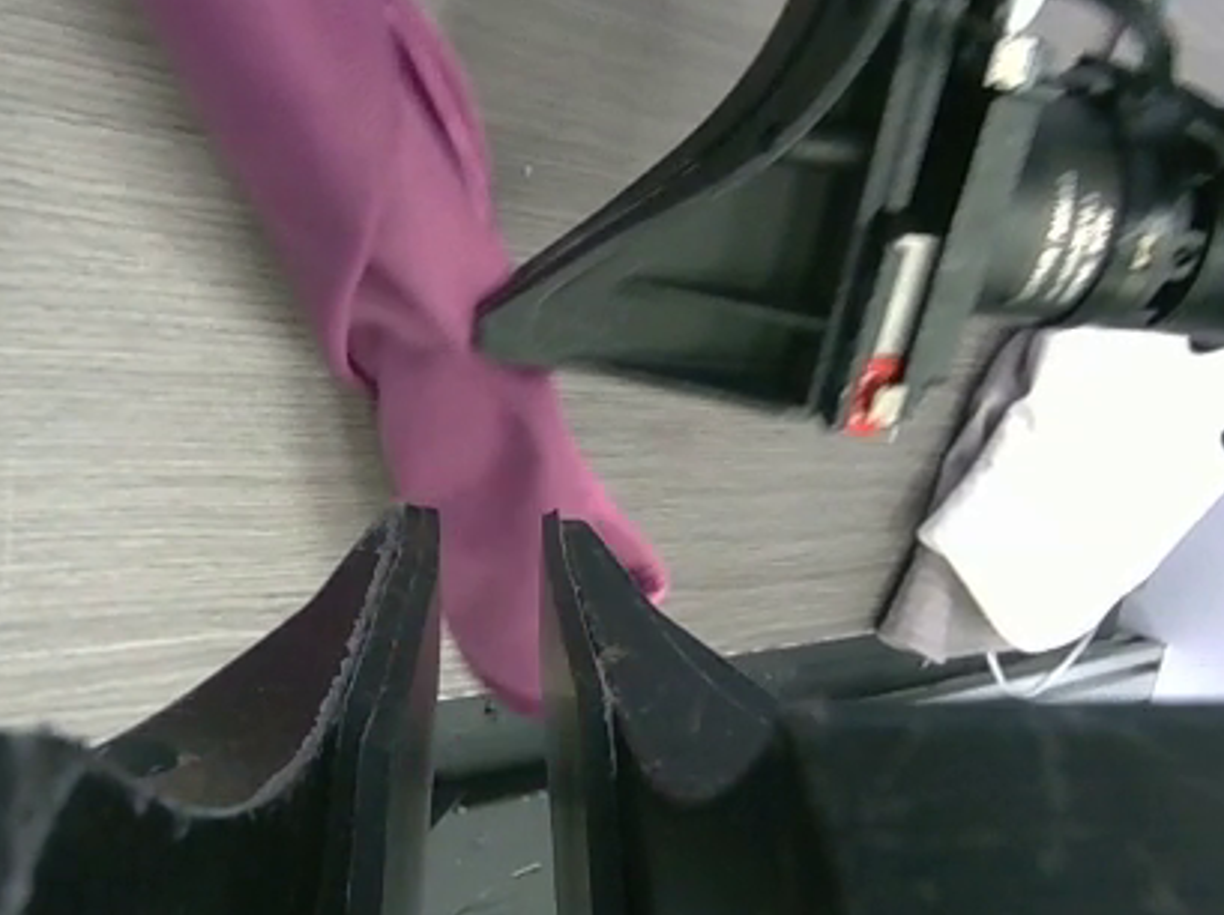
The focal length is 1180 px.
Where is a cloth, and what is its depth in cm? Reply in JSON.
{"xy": [324, 85], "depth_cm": 24.2}
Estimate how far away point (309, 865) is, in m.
0.055
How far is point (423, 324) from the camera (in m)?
0.286
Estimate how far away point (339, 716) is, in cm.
8.1
